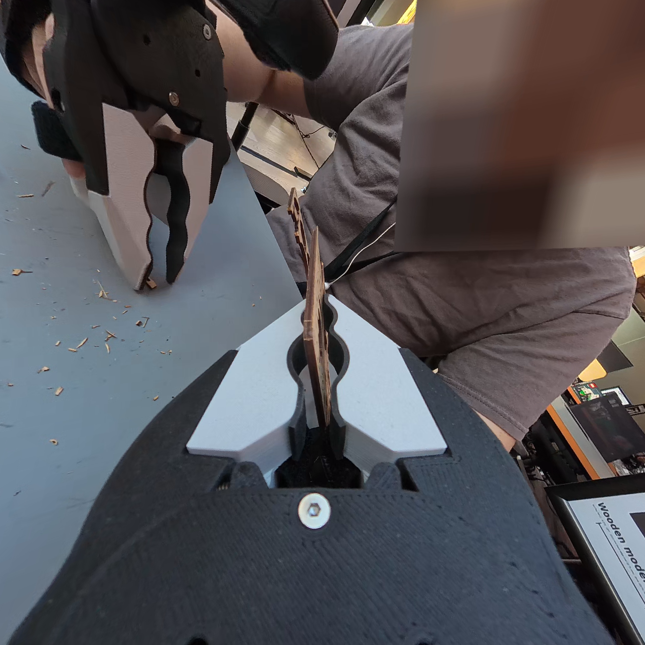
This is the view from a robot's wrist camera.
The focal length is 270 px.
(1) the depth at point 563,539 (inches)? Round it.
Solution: Looks like 92 in.
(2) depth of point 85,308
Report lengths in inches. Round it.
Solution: 6 in from the camera.
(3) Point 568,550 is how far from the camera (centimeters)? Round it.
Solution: The camera is 220 cm from point 568,550.
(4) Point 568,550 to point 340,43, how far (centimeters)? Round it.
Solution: approx 350 cm
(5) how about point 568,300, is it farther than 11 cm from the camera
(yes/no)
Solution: Yes
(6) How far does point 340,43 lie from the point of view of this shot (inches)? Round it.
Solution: I'd say 14 in.
